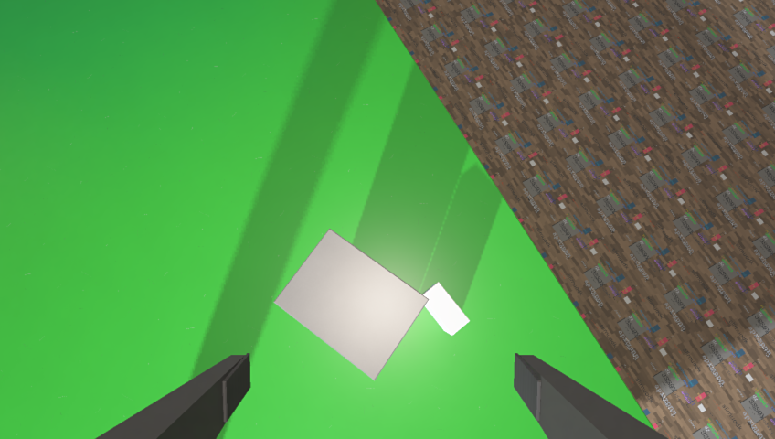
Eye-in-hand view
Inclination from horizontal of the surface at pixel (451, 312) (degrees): 0 degrees
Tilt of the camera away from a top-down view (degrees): 14 degrees
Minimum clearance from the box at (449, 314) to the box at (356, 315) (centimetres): 0.7 centimeters
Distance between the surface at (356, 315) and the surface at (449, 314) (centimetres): 18.6 centimeters
